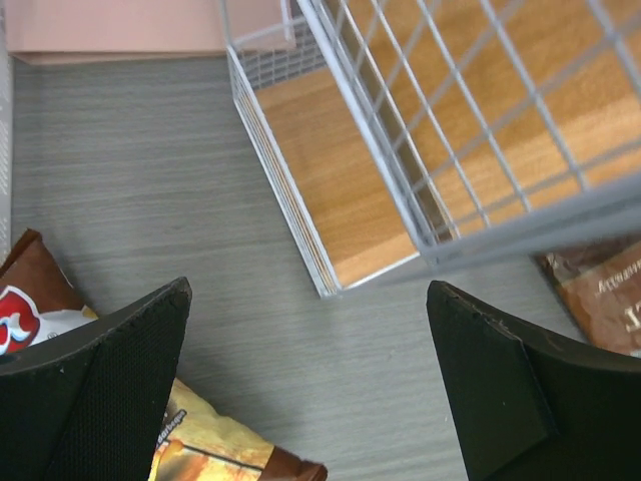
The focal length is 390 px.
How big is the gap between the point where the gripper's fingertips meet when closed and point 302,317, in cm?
19.3

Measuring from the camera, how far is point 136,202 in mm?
332

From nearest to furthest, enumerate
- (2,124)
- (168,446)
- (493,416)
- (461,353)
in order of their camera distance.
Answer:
(493,416) < (461,353) < (168,446) < (2,124)

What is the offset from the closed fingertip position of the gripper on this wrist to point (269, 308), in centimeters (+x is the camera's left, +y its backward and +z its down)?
(4.0, -18.4, 3.7)

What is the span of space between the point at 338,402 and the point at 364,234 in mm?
143

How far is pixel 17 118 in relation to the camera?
0.329 metres

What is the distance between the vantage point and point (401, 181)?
0.356 feet

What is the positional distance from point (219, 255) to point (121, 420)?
246mm

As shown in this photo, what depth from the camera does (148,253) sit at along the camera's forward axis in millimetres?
327

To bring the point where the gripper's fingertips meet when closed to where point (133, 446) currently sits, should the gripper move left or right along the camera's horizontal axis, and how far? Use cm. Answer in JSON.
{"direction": "left", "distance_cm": 4.5}

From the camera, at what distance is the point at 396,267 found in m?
0.348

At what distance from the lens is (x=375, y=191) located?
352mm

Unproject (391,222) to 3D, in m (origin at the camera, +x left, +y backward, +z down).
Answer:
(-0.062, -0.349, -0.018)

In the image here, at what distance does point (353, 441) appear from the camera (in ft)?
1.069

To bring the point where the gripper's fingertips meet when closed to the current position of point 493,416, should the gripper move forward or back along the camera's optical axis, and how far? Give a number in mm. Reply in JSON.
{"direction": "back", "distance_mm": 52}

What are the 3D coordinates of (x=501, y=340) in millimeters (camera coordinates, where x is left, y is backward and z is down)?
(-43, -94, 23)

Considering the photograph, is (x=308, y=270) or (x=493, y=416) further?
(x=308, y=270)

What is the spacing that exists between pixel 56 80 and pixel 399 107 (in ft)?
1.180

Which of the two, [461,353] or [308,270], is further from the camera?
[308,270]

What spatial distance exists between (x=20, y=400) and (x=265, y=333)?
0.896ft

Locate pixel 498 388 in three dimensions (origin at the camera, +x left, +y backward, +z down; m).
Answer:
(-0.043, -0.095, 0.036)

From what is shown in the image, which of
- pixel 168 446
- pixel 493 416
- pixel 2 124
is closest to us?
pixel 493 416

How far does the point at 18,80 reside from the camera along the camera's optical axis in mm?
334

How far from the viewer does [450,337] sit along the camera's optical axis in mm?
126

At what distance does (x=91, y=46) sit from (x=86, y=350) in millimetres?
350

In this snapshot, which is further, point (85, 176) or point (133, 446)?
point (85, 176)

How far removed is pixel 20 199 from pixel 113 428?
313 millimetres
